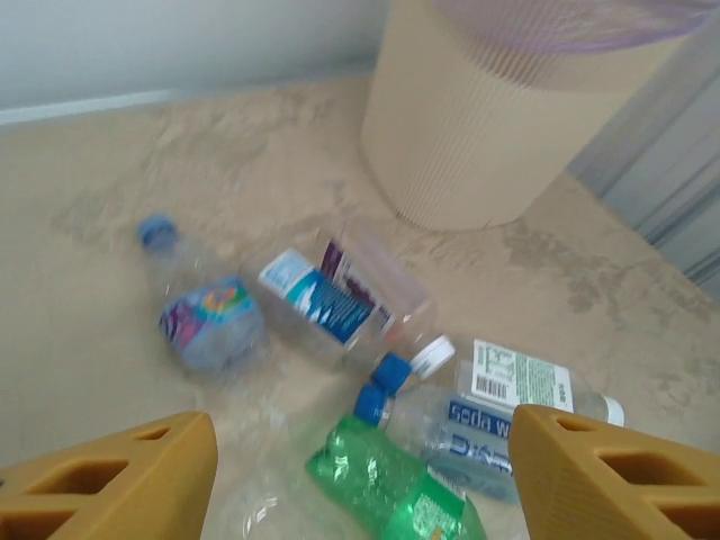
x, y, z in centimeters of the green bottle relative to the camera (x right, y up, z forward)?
(2.3, -14.4, 28.0)
